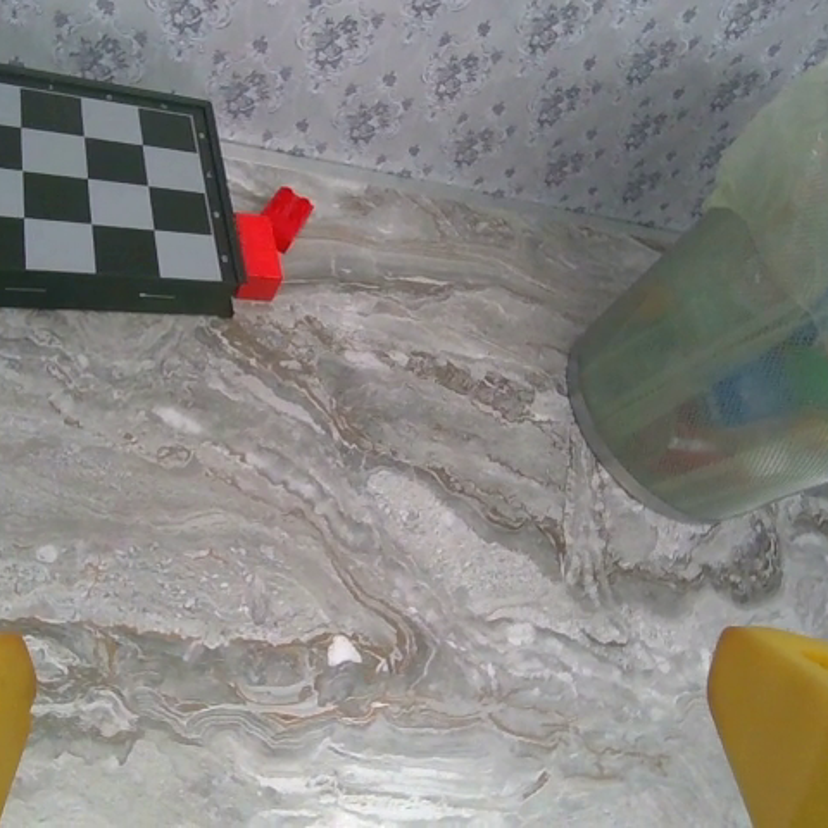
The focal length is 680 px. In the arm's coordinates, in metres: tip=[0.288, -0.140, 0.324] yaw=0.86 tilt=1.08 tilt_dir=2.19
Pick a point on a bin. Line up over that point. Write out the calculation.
Bin: at (739, 382)
Spot straight below the gripper: (116, 801)
Error right in the picture ≈ 0.341 m
Error up in the picture ≈ 0.250 m
Picture right, in the arm's axes = (cos(yaw), sin(yaw)) = (cos(0.86), sin(0.86)) = (0.652, 0.758)
Picture up, in the arm's axes = (-sin(yaw), cos(yaw)) = (-0.758, 0.652)
Move = error right × picture right + error up × picture up = 0.341 × (0.652, 0.758) + 0.250 × (-0.758, 0.652) = (0.033, 0.421) m
Goal = tip + move = (0.288, -0.140) + (0.033, 0.421) = (0.321, 0.281) m
Distance to move = √(0.033² + 0.421²) = 0.422 m
Lined up already (within 0.02 m)? 0.422 ≥ 0.02, so no
